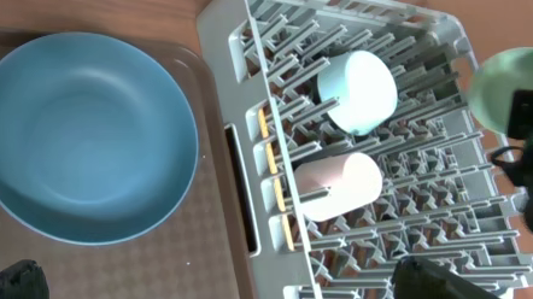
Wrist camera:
Question: How far away along the pointing direction is the dark blue bowl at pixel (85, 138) from the gripper fingertips? (in millimeters) Answer in JSON.
Answer: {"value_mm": 285}

Question: Could you tell me how far to the left or right the dark blue bowl is from the fingers? (in millimeters) Answer in JSON. Count left as positive.
Answer: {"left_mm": 134}

Question: Align with the brown tray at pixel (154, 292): left or right? Answer in JSON.
Answer: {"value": "left"}

